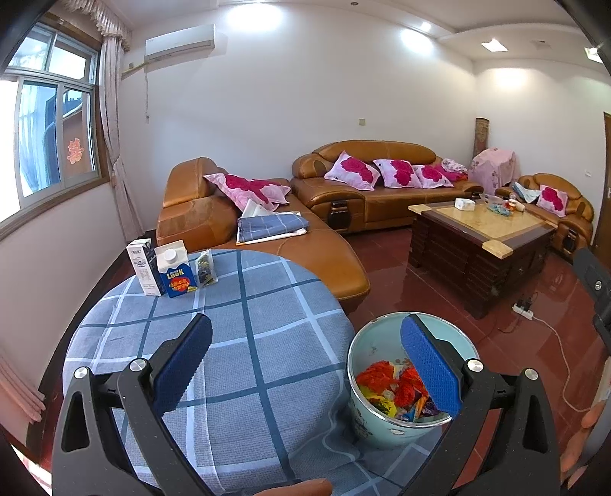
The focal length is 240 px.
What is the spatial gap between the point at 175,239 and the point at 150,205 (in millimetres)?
1652

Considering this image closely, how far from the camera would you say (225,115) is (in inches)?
84.74

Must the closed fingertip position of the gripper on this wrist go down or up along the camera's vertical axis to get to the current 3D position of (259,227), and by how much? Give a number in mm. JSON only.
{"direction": "up", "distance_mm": 160}

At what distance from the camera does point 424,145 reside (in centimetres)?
294.7

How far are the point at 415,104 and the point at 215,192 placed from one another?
303.0cm

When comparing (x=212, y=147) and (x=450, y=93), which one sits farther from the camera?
(x=450, y=93)

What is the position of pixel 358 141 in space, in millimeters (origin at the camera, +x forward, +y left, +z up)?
(2474, -610, 1261)

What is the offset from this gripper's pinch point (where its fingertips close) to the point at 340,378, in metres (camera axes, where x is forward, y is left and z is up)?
(0.143, -0.045, -0.132)

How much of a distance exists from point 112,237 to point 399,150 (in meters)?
3.34

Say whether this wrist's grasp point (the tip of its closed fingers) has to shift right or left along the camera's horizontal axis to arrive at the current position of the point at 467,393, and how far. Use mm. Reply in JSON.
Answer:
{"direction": "right", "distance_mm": 50}

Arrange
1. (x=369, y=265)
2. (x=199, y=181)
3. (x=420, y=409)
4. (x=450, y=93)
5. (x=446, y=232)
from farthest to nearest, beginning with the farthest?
1. (x=450, y=93)
2. (x=369, y=265)
3. (x=199, y=181)
4. (x=446, y=232)
5. (x=420, y=409)

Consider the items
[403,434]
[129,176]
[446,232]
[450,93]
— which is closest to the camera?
[403,434]

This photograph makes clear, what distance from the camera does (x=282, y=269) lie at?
0.52m

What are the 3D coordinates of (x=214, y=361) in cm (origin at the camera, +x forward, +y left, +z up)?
(30.8, 13.8, -16.6)

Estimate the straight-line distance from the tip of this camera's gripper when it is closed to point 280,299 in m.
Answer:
0.31

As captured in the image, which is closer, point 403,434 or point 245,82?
point 403,434

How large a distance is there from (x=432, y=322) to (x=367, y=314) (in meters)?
0.90

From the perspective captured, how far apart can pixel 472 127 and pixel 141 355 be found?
4.97 meters

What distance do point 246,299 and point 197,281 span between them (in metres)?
0.15

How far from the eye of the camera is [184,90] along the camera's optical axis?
1878 millimetres

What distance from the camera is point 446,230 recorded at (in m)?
1.22

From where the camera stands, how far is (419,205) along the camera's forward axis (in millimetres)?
1498

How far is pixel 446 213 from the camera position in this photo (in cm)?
134.6

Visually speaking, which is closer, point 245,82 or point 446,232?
point 446,232

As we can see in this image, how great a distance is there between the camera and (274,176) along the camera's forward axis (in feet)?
8.51

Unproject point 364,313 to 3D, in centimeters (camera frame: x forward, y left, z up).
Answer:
(124.4, -32.3, -34.8)

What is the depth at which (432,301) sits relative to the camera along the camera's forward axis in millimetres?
1255
